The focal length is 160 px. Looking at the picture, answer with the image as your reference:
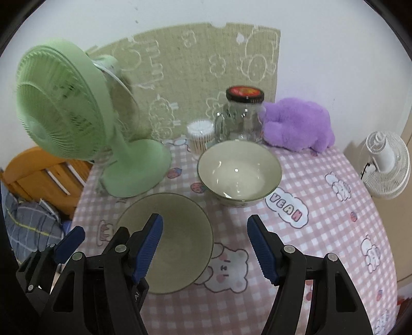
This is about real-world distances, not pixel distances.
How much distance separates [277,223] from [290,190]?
0.078 m

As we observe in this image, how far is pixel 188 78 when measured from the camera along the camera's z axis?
0.968 ft

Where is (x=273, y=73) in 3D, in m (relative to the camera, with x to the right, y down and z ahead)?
(0.160, -0.242, 0.288)

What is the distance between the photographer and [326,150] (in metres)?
0.334

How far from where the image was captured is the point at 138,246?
7.6 centimetres

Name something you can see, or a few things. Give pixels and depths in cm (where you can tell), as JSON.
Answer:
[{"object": "white fan", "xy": [385, 165]}, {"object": "glass jar", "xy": [243, 113]}, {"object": "cotton swab tub", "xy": [200, 135], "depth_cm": 28.9}, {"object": "purple plush", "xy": [298, 126], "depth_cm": 30.0}]

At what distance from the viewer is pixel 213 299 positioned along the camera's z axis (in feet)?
0.542

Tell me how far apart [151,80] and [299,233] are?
16.24 inches

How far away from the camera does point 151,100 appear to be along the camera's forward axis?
32.3cm

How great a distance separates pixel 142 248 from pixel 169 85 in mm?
333

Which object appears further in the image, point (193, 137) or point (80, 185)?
point (80, 185)

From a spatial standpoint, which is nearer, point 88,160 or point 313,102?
point 88,160

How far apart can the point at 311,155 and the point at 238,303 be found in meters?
0.353

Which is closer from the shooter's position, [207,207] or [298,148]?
[207,207]

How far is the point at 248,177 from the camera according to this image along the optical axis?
0.872 feet

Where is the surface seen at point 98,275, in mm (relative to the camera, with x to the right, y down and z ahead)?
(-59, 56, 61)

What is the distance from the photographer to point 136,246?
0.249 feet

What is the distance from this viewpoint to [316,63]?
250mm
